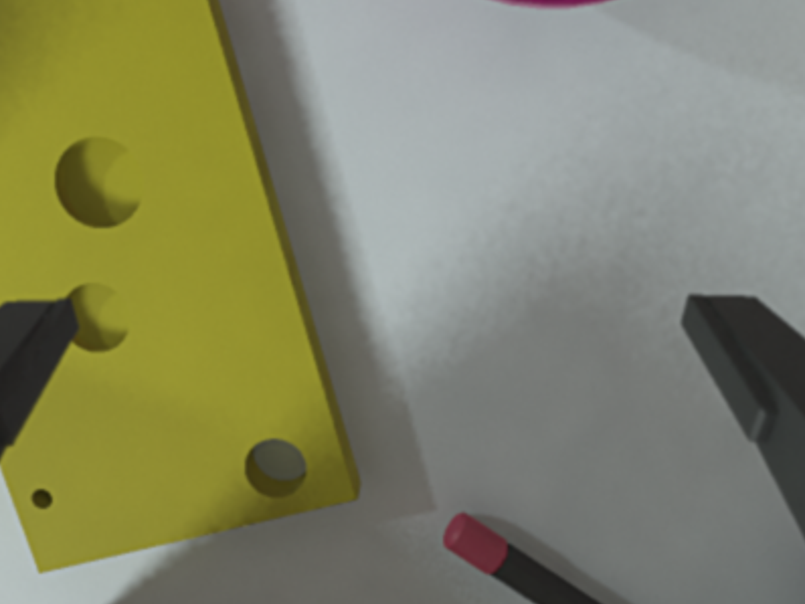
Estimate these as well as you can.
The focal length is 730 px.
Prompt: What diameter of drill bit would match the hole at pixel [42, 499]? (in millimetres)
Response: approximately 6 mm

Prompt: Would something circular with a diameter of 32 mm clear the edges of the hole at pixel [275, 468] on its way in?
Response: no

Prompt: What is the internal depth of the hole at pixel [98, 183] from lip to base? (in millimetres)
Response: approximately 5 mm

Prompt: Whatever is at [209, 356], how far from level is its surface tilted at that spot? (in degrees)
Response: approximately 0°

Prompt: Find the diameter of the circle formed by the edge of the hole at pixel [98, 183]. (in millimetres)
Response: approximately 22 mm

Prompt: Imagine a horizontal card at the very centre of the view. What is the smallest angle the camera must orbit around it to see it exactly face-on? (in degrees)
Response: approximately 12°

